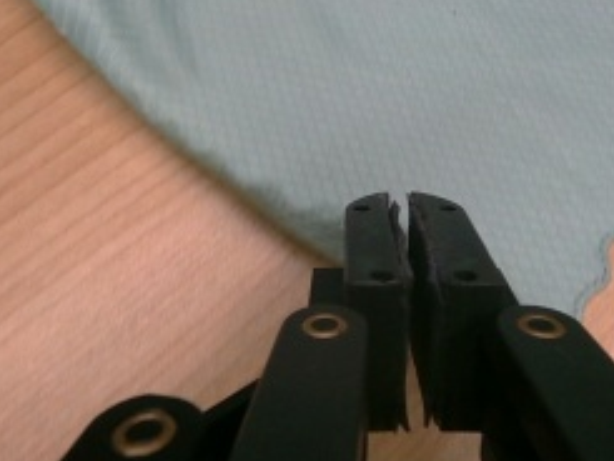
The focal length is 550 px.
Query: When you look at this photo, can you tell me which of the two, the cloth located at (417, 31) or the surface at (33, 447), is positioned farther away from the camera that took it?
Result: the cloth located at (417, 31)
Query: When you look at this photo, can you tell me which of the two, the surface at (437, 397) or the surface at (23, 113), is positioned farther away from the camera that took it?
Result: the surface at (23, 113)
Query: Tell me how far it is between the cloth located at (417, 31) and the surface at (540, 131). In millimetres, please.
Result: 43 millimeters
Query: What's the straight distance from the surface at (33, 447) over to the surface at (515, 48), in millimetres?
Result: 145 millimeters
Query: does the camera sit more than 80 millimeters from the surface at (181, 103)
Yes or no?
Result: yes
